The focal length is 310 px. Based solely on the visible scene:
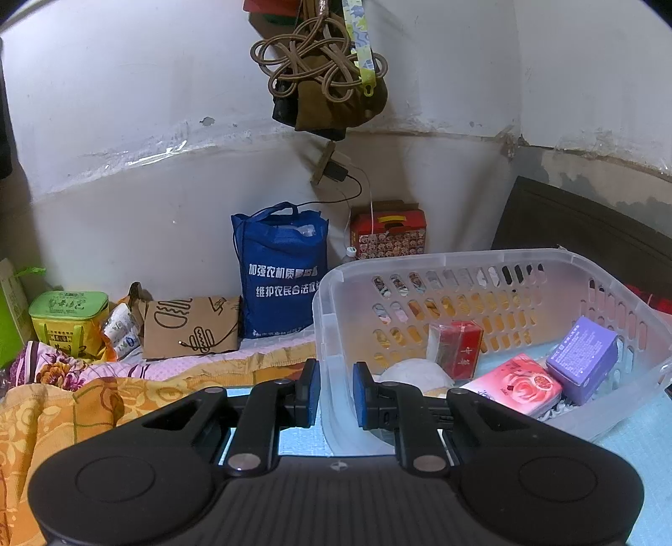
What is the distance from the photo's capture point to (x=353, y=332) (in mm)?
266

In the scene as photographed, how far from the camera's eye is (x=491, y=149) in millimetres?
999

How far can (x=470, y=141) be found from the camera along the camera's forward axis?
961 millimetres

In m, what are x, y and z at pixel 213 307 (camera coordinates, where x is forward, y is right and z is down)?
(0.882, -0.378, 0.019)

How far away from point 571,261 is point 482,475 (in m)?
0.311

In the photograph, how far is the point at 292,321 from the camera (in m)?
0.879

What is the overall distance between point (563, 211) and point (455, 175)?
42.2 centimetres

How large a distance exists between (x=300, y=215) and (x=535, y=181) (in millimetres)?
898

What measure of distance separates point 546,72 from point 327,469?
4.565 ft

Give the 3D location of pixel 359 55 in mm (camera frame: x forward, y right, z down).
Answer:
(509, 39, -509)

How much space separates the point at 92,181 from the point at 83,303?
349 millimetres

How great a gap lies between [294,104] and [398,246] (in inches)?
22.55

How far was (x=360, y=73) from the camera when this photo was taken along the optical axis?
1.738 feet

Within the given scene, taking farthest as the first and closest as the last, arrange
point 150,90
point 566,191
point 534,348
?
1. point 566,191
2. point 150,90
3. point 534,348

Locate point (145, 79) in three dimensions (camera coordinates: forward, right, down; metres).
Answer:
(0.559, -0.519, -0.589)

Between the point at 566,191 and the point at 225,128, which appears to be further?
the point at 566,191

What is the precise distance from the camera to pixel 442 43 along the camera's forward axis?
753 mm

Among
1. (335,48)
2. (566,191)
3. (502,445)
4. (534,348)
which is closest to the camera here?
(502,445)

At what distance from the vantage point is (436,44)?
2.465 ft

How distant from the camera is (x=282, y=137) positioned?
0.777 m

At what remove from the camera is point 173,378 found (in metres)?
0.674

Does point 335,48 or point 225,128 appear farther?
point 225,128

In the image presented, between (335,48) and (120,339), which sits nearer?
(335,48)
